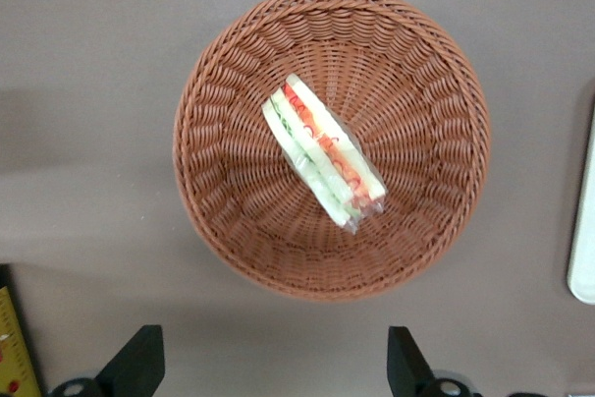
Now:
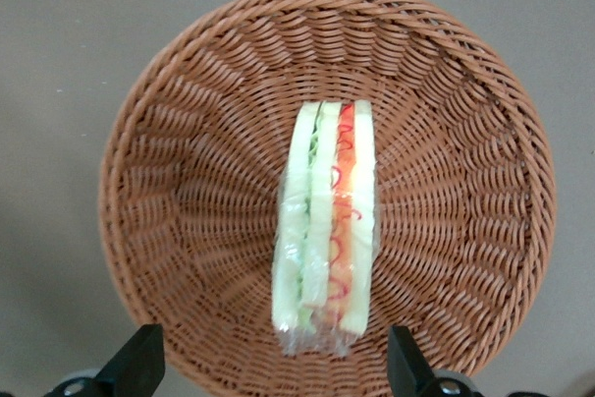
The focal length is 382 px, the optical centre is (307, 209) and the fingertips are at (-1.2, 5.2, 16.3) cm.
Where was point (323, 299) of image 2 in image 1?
[351, 193]
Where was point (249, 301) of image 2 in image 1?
[305, 234]
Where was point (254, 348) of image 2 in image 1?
[324, 262]
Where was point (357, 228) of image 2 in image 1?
[340, 145]
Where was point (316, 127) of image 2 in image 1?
[279, 113]
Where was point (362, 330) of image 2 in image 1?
[384, 192]
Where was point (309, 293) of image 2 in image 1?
[342, 196]
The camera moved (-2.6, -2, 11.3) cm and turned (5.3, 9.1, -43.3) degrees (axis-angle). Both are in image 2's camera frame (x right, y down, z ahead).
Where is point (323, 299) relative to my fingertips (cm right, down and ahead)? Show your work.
Match in image 1: (351, 193)
Lens distortion: small
With the camera's turn undone = (351, 193) rotated by (-5.3, -9.1, 43.3) degrees = (282, 238)
Disparity in y = 238 − 299 = -61 px
Pixels from centre = 238 − 209 = 29 px
Depth = (focal length × move down − pixels from centre × move ahead) / disparity = (382 × (-2) − 29 × 11.3) / (-61) = (-764 − 327.7) / (-61) = -1091.7 / (-61) = 17.9 cm
Right of the camera = (x − centre x) × depth / focal length = (323 − 307) × 17.9 / 382 = 0.7 cm
Down from the camera = (y − centre y) × depth / focal length = (299 − 209) × 17.9 / 382 = 4.2 cm
Offset = (right, down, depth) − fingertips = (0.7, 4.2, 17.9) − (-1.2, 5.2, 16.3) = (1.9, -1.0, 1.6) cm
Between the fingers? no
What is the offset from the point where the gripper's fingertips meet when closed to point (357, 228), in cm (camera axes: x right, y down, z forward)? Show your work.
Match in image 1: (340, 145)
Lens distortion: small
With the camera's turn undone = (340, 145) rotated by (-5.3, -9.1, 43.3) degrees = (306, 196)
Disparity in x = 306 − 357 = -51 px
Pixels from centre = 306 − 307 = -1 px
Depth = (focal length × move right − pixels from centre × move ahead) / disparity = (382 × (-2.6) − (-1) × 11.3) / (-51) = (-993.2 − (-11.3)) / (-51) = -981.9 / (-51) = 19.3 cm
Right of the camera = (x − centre x) × depth / focal length = (357 − 307) × 19.3 / 382 = 2.5 cm
Down from the camera = (y − centre y) × depth / focal length = (228 − 209) × 19.3 / 382 = 1.0 cm
Offset = (right, down, depth) − fingertips = (2.5, 1.0, 19.3) − (-1.2, 5.2, 16.3) = (3.7, -4.2, 3.0) cm
Between the fingers? no
